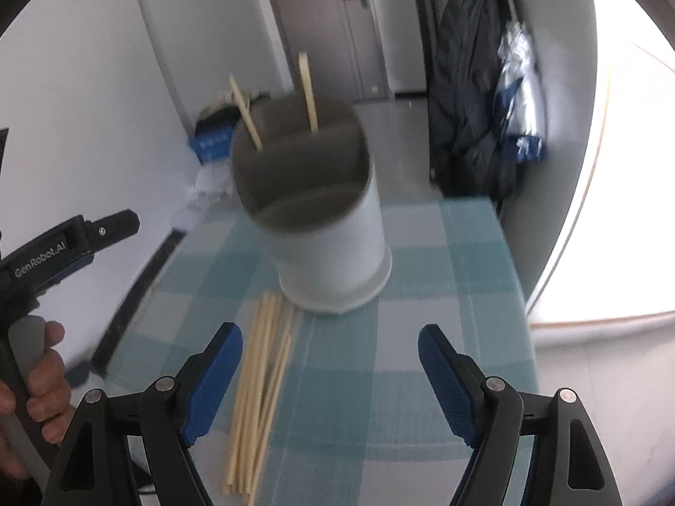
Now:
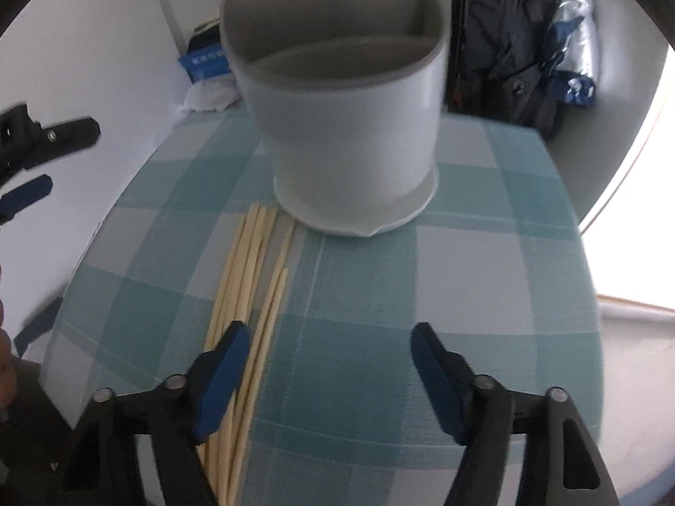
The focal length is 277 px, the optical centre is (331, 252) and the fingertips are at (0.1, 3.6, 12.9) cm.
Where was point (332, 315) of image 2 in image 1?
[321, 365]
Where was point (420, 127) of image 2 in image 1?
[367, 237]
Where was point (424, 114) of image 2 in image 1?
[369, 228]
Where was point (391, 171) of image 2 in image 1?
[348, 272]
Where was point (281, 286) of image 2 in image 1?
[287, 348]
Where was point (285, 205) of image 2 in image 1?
[287, 294]
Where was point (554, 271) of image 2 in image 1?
[491, 319]
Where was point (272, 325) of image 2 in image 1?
[282, 372]
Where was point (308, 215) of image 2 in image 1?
[302, 302]
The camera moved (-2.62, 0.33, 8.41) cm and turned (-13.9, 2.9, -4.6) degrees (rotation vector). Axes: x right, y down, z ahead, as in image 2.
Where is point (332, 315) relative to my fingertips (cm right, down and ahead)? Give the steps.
In image 1: (321, 365)
Lens distortion: too large to triangulate
Estimated depth: about 14.8 cm
Right of the camera = (x - centre x) * depth / focal length = (332 - 331) * 14.8 / 277 = 0.1 cm
Down from the camera = (y - centre y) * depth / focal length = (315 - 252) * 14.8 / 277 = 3.4 cm
From the fingertips = (right, down, depth) - fingertips = (0.1, 3.4, 14.8) - (0.1, 3.6, 12.9) = (0.0, -0.2, 1.9) cm
Between the fingers? no
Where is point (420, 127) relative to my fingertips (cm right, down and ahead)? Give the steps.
In image 1: (367, 237)
Lens distortion: too large to triangulate
Estimated depth: about 11.7 cm
Right of the camera: about 4.2 cm
Down from the camera: about -5.9 cm
From the fingertips = (right, down, depth) - fingertips = (4.2, -5.9, 11.7) - (0.1, 3.6, 12.9) = (4.1, -9.5, -1.2) cm
Between the fingers? no
